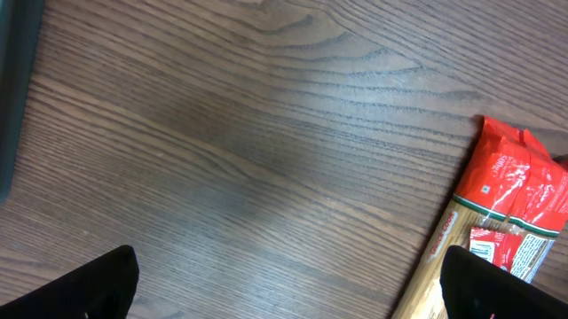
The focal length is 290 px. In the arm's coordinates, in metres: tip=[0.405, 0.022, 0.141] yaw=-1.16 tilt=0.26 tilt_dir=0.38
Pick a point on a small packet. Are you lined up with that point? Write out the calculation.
Small packet: at (493, 245)
Going straight down, the gripper lands at: (282, 166)
Error right in the picture ≈ 0.159 m
Error up in the picture ≈ -0.051 m
Picture right, in the arm's axes = (cos(yaw), sin(yaw)) = (cos(-1.16), sin(-1.16)) = (0.399, -0.917)
Picture up, in the arm's axes = (-sin(yaw), cos(yaw)) = (0.917, 0.399)
Move = error right × picture right + error up × picture up = 0.159 × (0.399, -0.917) + (-0.051) × (0.917, 0.399) = (0.017, -0.166) m
Target = tip + move = (0.405, 0.022) + (0.017, -0.166) = (0.422, -0.144) m
Distance to move = √(0.017² + (-0.166)²) = 0.167 m
Lined up (within 0.02 m)? 0.167 ≥ 0.02, so no
